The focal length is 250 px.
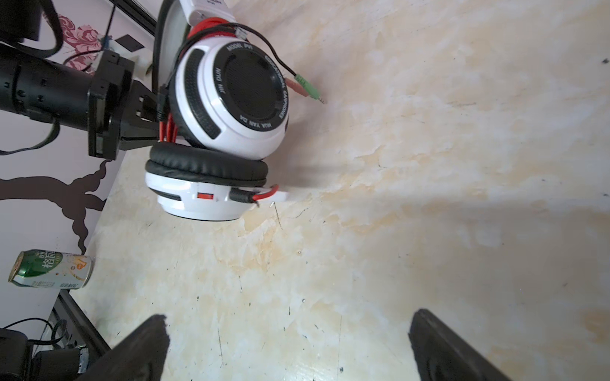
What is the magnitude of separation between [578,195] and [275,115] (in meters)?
0.19

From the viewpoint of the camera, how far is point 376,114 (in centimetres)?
24.2

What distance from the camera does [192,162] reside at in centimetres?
16.6

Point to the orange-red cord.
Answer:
(167, 126)

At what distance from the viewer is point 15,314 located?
537 mm

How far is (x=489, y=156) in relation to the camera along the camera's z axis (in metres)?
0.18

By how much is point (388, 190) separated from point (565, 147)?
105 mm

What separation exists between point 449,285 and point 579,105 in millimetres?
129

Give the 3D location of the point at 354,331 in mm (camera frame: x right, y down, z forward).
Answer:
(36, 99, 194)

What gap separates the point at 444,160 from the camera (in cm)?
19.6

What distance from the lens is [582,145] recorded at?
6.19 inches

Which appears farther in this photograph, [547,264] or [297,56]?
[297,56]

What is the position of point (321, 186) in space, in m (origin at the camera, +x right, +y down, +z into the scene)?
(0.015, -0.004, 0.252)

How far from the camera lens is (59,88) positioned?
22.3cm

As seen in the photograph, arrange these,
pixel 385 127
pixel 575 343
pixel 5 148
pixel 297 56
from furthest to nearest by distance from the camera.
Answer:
pixel 5 148
pixel 297 56
pixel 385 127
pixel 575 343

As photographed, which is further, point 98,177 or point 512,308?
point 98,177

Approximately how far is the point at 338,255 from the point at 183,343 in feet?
0.72

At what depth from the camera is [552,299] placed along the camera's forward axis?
0.14m
